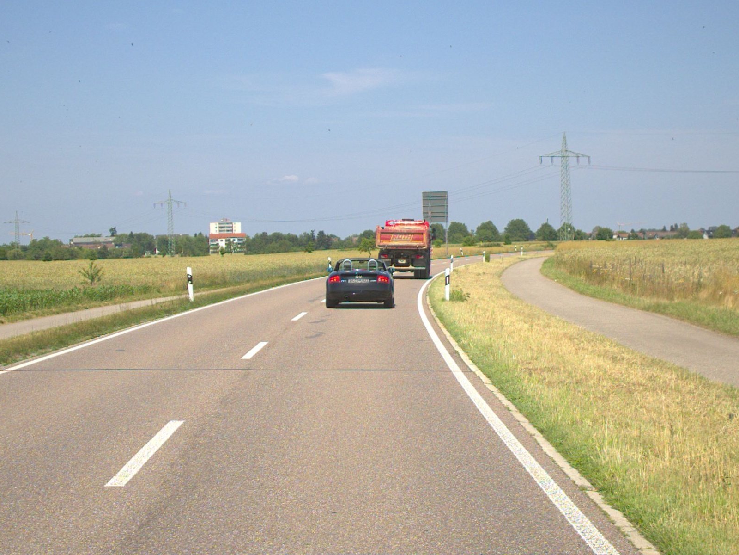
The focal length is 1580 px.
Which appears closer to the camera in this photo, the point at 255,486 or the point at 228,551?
the point at 228,551

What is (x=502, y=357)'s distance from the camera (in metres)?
21.7

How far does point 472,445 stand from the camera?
41.3ft

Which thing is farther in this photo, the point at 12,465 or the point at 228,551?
the point at 12,465

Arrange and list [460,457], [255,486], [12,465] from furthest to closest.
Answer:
[460,457] > [12,465] > [255,486]

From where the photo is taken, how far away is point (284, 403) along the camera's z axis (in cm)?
1567

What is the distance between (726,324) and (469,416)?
2214 cm

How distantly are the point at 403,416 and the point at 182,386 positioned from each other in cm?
375

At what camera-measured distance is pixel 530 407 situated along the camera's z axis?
51.6ft

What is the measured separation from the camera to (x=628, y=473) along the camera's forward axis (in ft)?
34.7

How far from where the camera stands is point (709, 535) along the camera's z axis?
8333mm

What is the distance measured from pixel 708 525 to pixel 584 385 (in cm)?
857

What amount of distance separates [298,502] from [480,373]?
10.7 m

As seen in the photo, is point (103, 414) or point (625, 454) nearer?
point (625, 454)

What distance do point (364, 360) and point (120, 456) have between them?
1018 centimetres

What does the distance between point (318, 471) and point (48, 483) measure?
1835 mm

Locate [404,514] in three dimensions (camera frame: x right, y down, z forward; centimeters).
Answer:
(21, 139, 933)

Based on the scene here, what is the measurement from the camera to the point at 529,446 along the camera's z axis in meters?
12.5

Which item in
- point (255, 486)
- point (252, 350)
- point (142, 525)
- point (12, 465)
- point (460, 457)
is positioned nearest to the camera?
point (142, 525)

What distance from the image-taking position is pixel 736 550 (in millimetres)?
8050

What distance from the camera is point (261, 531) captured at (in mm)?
8566

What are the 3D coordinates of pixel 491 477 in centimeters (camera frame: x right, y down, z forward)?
(83, 135, 1082)

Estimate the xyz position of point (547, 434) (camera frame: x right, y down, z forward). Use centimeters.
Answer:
(151, 133, 1350)
